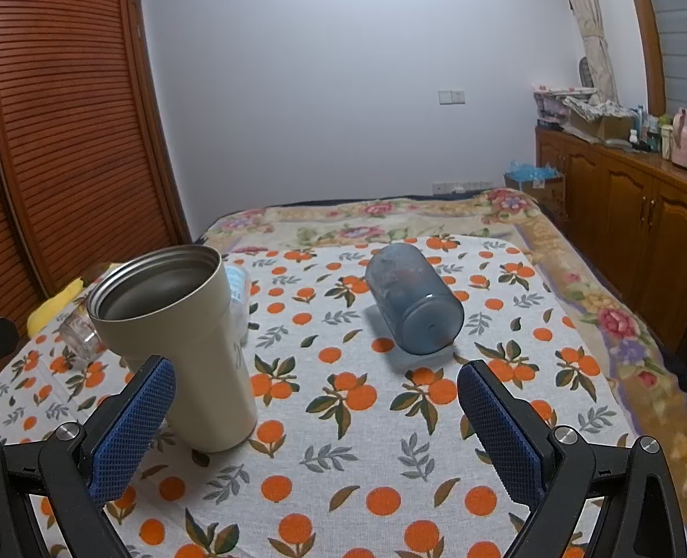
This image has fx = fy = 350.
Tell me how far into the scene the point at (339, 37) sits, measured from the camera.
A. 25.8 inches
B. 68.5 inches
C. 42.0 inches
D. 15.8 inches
B. 68.5 inches
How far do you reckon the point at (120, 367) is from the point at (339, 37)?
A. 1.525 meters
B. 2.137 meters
B. 2.137 meters
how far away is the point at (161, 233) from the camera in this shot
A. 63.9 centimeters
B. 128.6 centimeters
B. 128.6 centimeters
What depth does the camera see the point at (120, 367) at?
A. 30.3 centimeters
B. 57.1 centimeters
A. 30.3 centimeters
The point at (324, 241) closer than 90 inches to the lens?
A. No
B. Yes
B. Yes
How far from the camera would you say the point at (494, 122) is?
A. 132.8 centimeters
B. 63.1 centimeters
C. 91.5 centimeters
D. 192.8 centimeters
D. 192.8 centimeters
